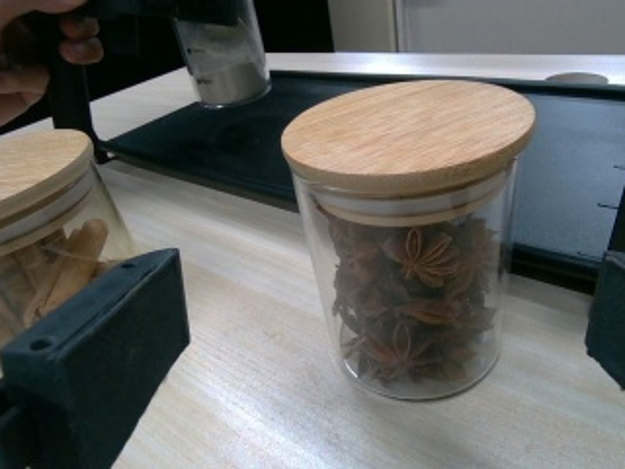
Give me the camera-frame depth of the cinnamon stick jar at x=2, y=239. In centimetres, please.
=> around 14.7 centimetres
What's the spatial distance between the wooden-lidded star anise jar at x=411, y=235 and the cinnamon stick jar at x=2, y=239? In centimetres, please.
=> around 13.2 centimetres
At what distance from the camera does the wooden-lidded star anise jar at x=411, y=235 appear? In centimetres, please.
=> around 11.6 centimetres
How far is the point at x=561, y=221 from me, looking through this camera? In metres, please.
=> around 0.203 metres
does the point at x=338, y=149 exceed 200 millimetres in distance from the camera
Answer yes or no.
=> no
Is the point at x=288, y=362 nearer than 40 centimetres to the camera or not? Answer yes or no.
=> yes
